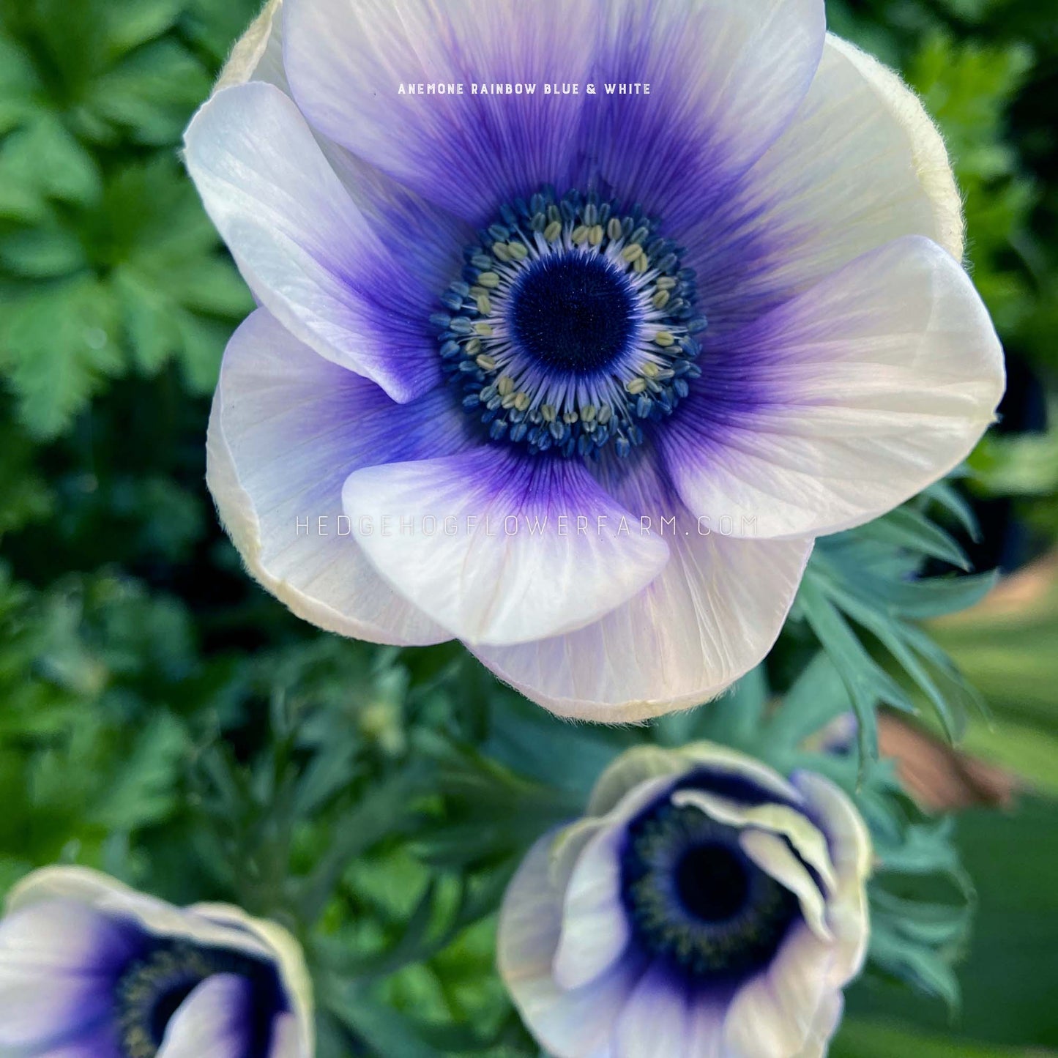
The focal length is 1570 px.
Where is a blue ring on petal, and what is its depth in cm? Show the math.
Pixel: (570, 325)
Edge pixels: (553, 449), (591, 192)
Apparent span = sqrt((591 - 553)^2 + (449 - 192)^2) = 260 px
Actual span: about 2.7 cm
Depth = focal length * actual span / apparent span = 1570 * 2.7 / 260 = 16.3 cm
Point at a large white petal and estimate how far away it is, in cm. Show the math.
Pixel: (839, 399)
Edge pixels: (684, 501), (982, 304)
Apparent span = sqrt((982 - 684)^2 + (501 - 304)^2) = 357 px
Actual span: about 3.2 cm
Depth = focal length * actual span / apparent span = 1570 * 3.2 / 357 = 14.1 cm
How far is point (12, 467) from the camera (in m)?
0.23
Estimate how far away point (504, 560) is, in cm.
13.8
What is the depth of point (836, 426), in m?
0.14
